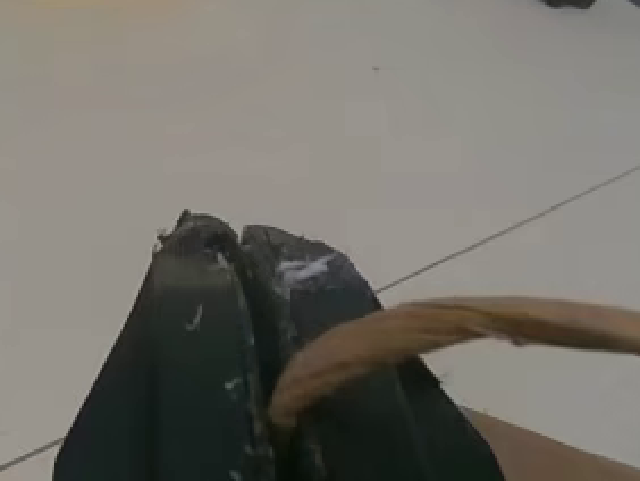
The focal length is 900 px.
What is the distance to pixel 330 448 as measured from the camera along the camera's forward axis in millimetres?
63

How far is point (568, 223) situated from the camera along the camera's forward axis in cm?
49.7

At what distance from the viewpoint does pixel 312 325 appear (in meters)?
0.072

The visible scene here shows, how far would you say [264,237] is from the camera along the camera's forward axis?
8.7cm

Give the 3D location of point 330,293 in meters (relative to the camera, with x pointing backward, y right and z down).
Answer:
(-0.077, 0.001, 0.004)

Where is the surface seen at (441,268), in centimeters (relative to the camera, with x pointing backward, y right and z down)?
(-44.3, 5.6, 1.3)

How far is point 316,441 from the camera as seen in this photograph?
0.063 meters

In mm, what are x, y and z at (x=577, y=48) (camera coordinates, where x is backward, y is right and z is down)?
(-670, 181, -138)

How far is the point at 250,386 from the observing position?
0.066 m

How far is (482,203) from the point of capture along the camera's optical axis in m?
0.493

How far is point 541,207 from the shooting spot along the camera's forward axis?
50.3 cm

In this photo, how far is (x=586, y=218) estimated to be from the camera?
505 mm
